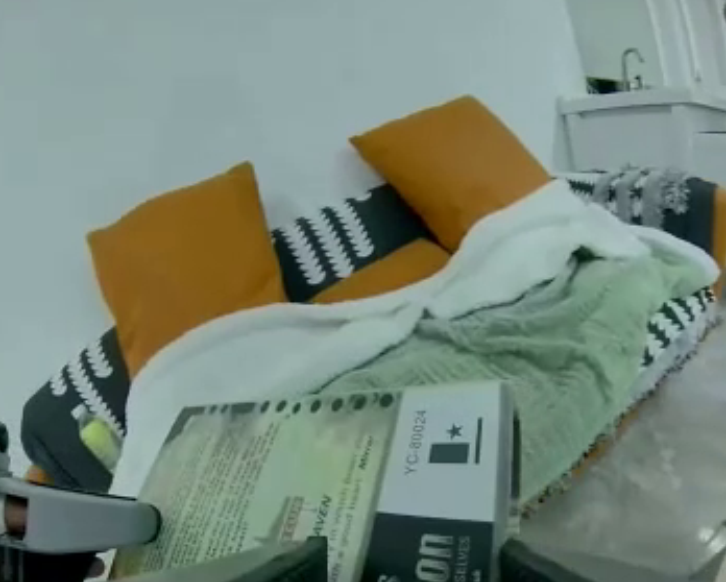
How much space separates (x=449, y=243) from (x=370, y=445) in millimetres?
659

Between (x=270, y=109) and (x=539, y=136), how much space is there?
0.910 meters

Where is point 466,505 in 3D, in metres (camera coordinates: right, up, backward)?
(0.035, -0.073, -0.087)

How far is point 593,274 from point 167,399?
2.390 feet

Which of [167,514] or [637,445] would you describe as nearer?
[167,514]

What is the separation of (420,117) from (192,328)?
0.719 meters

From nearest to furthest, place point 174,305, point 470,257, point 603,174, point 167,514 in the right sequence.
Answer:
1. point 167,514
2. point 174,305
3. point 470,257
4. point 603,174

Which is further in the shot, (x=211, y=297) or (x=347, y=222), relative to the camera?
(x=347, y=222)

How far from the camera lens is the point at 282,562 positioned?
0.069m

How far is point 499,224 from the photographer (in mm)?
639

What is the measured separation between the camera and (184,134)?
687 mm

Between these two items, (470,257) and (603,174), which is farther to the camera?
(603,174)

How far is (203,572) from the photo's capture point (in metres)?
0.059

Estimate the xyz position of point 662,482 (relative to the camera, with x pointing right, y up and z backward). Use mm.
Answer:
(649, -372, -412)

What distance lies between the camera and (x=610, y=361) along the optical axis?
0.322 m

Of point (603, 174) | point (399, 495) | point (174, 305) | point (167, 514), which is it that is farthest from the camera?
point (603, 174)

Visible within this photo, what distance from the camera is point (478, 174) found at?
2.375 feet

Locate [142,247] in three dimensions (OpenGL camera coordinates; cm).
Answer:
(-39.4, 9.7, -54.2)

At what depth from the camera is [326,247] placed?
0.767 m

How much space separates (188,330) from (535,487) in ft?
1.786

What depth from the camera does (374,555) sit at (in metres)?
0.087

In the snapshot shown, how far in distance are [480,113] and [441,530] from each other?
3.188 ft

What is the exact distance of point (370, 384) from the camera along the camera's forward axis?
0.459 metres
